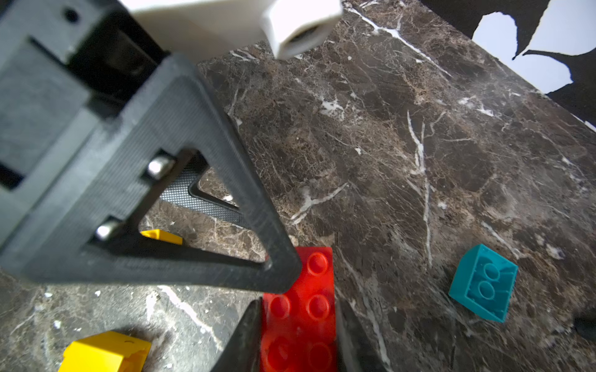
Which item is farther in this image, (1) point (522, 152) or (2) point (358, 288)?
(1) point (522, 152)

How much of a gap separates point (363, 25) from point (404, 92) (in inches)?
4.87

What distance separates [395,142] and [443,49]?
0.173 m

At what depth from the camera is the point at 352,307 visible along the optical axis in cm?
18.4

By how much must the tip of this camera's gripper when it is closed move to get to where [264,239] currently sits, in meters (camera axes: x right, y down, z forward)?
(-0.012, -0.034, -0.019)

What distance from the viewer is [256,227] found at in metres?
0.074

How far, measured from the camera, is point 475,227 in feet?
0.693

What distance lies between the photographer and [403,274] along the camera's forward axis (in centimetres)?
19.4

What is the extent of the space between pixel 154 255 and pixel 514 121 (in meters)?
0.381

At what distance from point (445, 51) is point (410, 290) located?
307mm

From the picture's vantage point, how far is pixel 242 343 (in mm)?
68

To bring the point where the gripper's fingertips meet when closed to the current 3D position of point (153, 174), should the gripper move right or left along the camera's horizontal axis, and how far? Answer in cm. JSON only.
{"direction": "left", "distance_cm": 3.9}

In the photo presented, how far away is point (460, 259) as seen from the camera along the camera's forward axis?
7.87 inches

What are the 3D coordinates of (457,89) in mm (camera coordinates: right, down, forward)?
(212, -124, 272)

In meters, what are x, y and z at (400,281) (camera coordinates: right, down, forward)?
(0.097, 0.077, 0.192)

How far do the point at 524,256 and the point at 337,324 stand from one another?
237 mm

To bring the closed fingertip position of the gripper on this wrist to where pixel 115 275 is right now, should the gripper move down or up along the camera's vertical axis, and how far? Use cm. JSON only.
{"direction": "up", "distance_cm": 2.8}

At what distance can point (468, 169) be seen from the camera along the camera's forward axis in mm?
233

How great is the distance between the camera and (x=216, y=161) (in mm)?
61

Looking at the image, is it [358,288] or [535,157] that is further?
[535,157]

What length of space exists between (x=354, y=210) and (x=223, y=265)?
16.4cm

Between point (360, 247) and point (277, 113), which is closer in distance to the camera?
point (360, 247)

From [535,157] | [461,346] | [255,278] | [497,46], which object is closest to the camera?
[255,278]

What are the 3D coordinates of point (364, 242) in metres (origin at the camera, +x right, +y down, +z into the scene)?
(0.068, 0.047, 0.203)

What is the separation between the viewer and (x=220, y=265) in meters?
0.074

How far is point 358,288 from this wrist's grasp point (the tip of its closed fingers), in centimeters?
11.4

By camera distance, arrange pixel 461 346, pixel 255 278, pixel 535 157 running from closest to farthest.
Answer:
pixel 255 278 < pixel 461 346 < pixel 535 157
